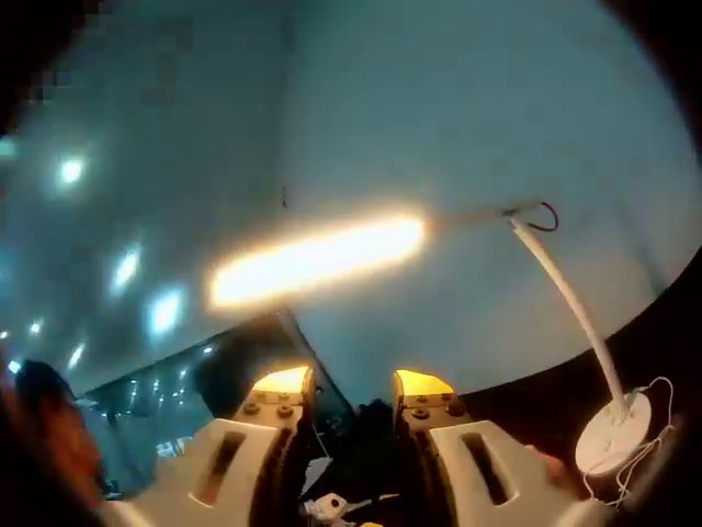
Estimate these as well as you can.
The point at 456,306 has a depth from the camera of 74.2 cm.
The straight-line distance between the point at 456,306 and the point at 381,268 is 39.6 cm.
The real-world distance between the point at 371,406 and the point at 479,295 is approximately 121.4 cm.
